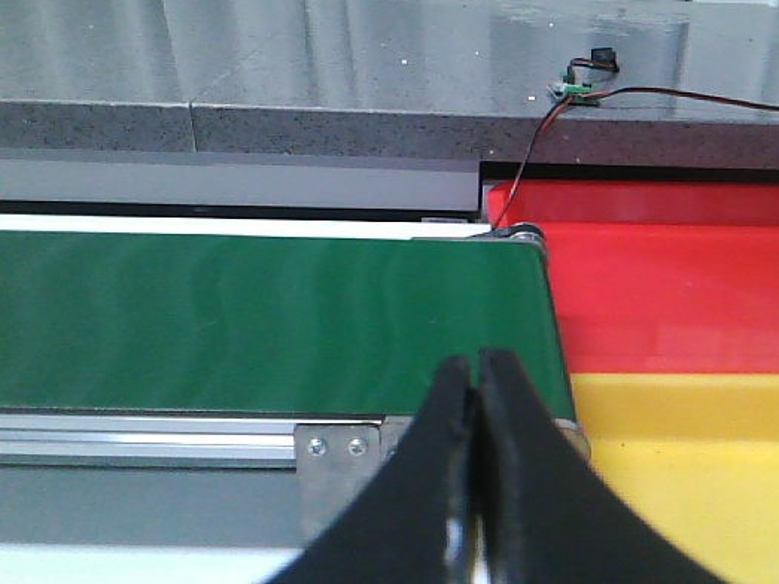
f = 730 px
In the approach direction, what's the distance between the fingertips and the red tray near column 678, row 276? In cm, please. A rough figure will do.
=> Around 38 centimetres
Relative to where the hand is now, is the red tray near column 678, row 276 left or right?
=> Right
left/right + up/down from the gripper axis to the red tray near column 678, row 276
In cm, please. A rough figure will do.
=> Right by 14 centimetres and down by 16 centimetres
